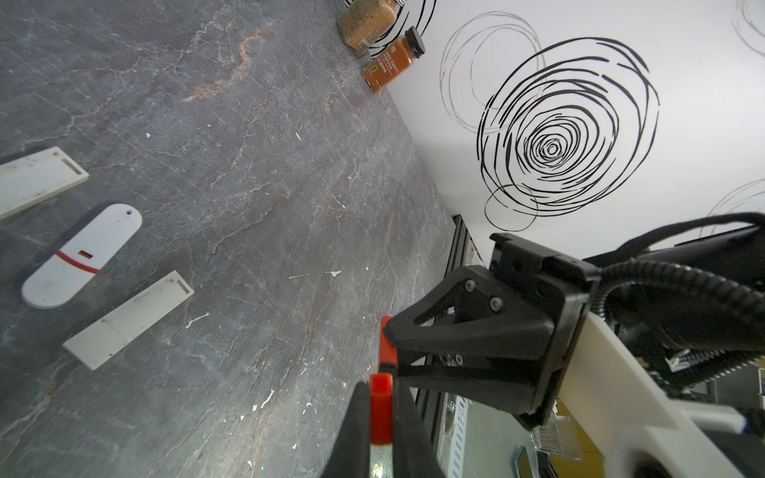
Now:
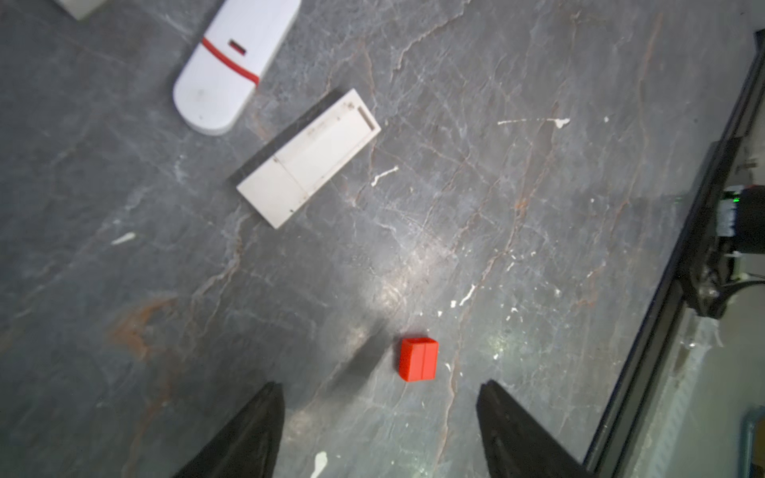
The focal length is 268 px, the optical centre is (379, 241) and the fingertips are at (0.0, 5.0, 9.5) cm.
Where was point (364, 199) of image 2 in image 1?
[178, 338]
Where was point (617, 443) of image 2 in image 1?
out of view
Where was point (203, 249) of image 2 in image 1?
[14, 397]
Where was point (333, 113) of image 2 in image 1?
[156, 286]
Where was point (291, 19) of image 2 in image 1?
[132, 234]
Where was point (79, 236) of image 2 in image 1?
out of view
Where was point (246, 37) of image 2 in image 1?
[95, 247]
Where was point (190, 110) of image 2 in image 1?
[34, 296]
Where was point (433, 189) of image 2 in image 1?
[238, 324]
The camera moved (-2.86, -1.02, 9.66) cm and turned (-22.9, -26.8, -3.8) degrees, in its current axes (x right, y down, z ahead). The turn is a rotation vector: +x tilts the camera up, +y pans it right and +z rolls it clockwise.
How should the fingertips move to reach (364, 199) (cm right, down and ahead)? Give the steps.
In image 1: (178, 338)
Lens distortion: small
Without the rotation = (178, 338) rotated by (22.9, 26.8, 3.8) degrees = (335, 211)
Shift in x = 335 - 364 = -29 px
Pixels from centre = 335 - 379 = -44 px
Depth = (focal length × move right - pixels from centre × move ahead) / shift = (268 × (-2.86) - (-44) × 9.66) / (-29) = (-766.48 - (-425.04)) / (-29) = -341.44 / (-29) = 11.8 cm
Right of the camera ≈ -0.7 cm
Down from the camera ≈ -1.7 cm
From the fingertips = (right, down, depth) - fingertips = (-0.7, -1.7, 11.8) - (0.0, 5.0, 9.5) = (-0.7, -6.7, 2.3) cm
Between the fingers? no
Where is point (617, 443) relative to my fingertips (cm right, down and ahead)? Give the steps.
In image 1: out of view, so can't triangulate
Depth ≈ 21.7 cm
Right of the camera ≈ 19.3 cm
Down from the camera ≈ 15.4 cm
From the fingertips = (right, down, depth) - fingertips = (19.3, 15.4, 21.7) - (0.0, 5.0, 9.5) = (19.3, 10.4, 12.2) cm
Between the fingers? no
